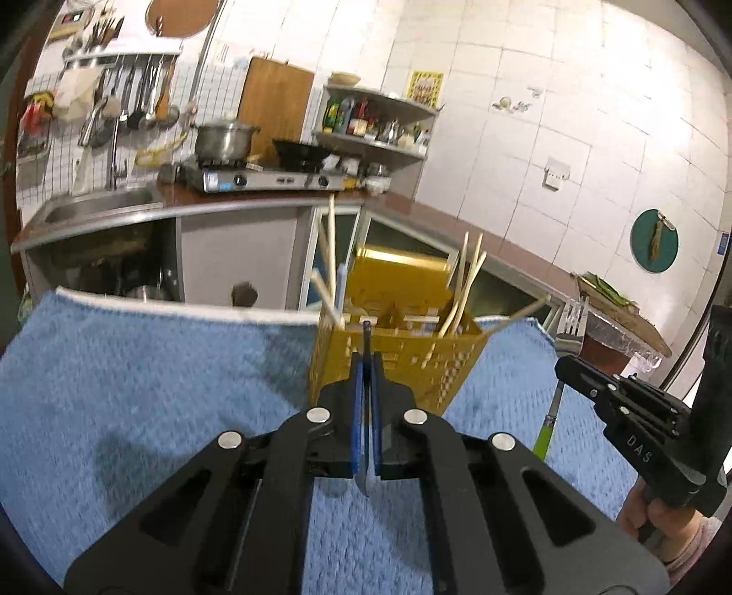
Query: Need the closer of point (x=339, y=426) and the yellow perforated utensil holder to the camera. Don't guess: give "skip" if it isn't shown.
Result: Point (x=339, y=426) is nearer the lens.
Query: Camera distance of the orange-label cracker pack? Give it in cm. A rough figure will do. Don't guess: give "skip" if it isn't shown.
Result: skip
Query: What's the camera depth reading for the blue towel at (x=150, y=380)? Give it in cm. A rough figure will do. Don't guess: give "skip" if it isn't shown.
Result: Looks like 23 centimetres.
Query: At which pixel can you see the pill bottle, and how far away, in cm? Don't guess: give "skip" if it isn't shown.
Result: skip
